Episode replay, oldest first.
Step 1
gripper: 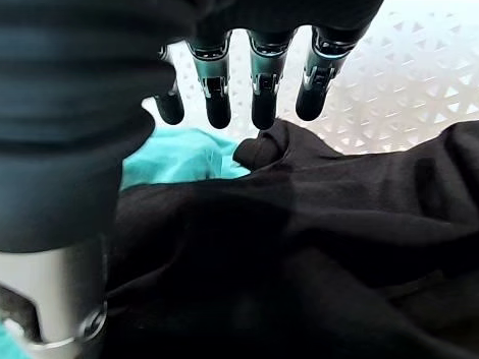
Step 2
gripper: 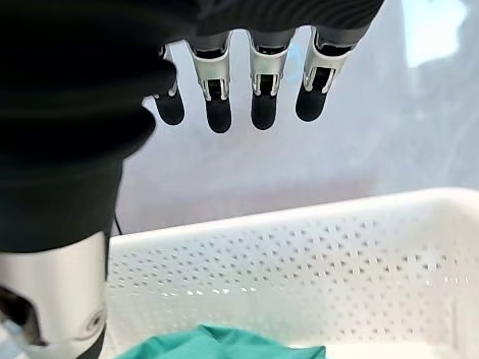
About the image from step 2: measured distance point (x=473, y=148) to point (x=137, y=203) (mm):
469
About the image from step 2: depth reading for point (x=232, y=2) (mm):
71
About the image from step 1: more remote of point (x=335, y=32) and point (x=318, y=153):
point (x=318, y=153)
